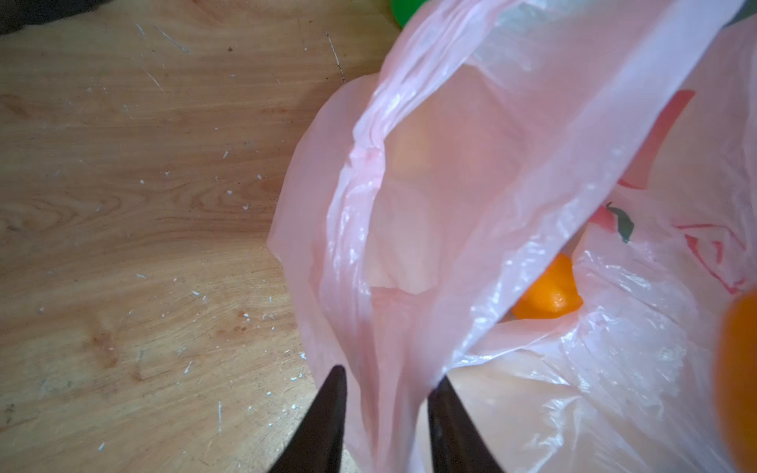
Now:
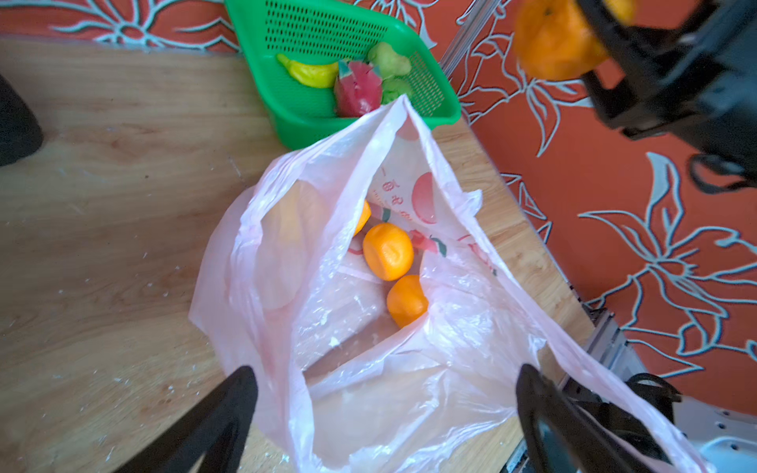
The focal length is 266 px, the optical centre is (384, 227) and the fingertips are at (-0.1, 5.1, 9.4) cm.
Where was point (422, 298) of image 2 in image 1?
[570, 294]
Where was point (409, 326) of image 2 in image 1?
[535, 324]
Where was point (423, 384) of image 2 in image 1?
[542, 406]
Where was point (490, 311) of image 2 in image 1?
[685, 346]
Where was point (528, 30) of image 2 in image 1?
out of view
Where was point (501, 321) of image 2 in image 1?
[701, 365]
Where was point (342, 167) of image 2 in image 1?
[565, 40]
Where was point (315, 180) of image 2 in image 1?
[495, 66]
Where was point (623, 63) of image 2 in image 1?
out of view
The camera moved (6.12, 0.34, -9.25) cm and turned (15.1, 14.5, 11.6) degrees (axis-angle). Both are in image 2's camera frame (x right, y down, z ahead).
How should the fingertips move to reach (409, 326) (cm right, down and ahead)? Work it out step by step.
Same point in image 1: (535, 324)
Lens distortion: small
Without the rotation = (535, 324) rotated by (-15.1, -14.5, -11.6) degrees = (491, 368)
Parallax in x = 491 - 409 = 82 px
Pixels from centre = 491 - 384 = 107 px
Depth = (focal length * move right - pixels from centre * move ahead) / parallax = (266 * 6.12 - 107 * (-9.25)) / 82 = (1627.92 - (-989.75)) / 82 = 2617.67 / 82 = 31.9 cm
Right of the camera: about 3.0 cm
Down from the camera: about 11.2 cm
Offset = (right, down, depth) - fingertips = (3.0, 11.2, 31.9) - (-0.1, 5.1, 9.4) = (3.1, 6.1, 22.5) cm
Between the fingers? no
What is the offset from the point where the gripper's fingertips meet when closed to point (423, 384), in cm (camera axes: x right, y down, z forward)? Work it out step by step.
Same point in image 1: (542, 406)
Lens distortion: small
Without the rotation = (542, 406) rotated by (-15.1, -14.5, -11.6) degrees = (525, 459)
Parallax in x = 525 - 423 = 102 px
Pixels from centre = 525 - 384 = 141 px
Depth = (focal length * move right - pixels from centre * move ahead) / parallax = (266 * 6.12 - 141 * (-9.25)) / 102 = (1627.92 - (-1304.25)) / 102 = 2932.17 / 102 = 28.7 cm
Right of the camera: about 4.2 cm
Down from the camera: about 15.9 cm
Offset = (right, down, depth) - fingertips = (4.2, 15.9, 28.7) - (-0.1, 5.1, 9.4) = (4.3, 10.8, 19.3) cm
Between the fingers? no
